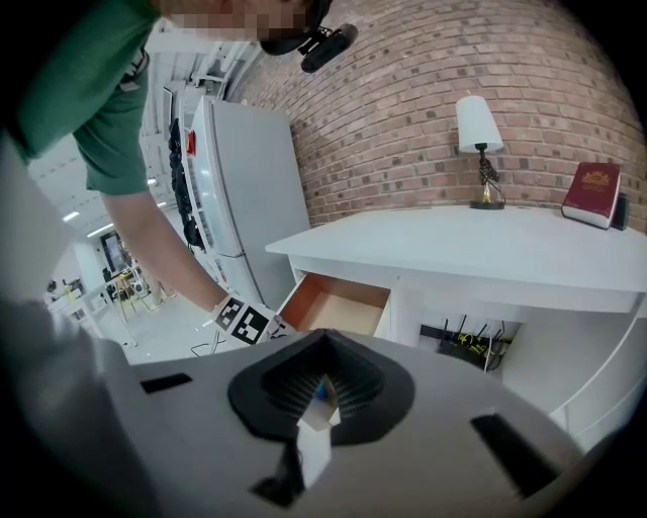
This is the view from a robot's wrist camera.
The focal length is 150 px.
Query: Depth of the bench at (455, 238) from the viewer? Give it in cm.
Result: ~19.8 cm.
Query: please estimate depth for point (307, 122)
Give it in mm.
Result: ~813 mm.
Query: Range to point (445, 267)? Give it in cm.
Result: ~14.0 cm.
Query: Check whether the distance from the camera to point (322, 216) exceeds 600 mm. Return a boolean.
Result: True
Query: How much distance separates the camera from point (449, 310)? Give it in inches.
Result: ~23.0 in.
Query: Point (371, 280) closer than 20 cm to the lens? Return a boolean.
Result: False
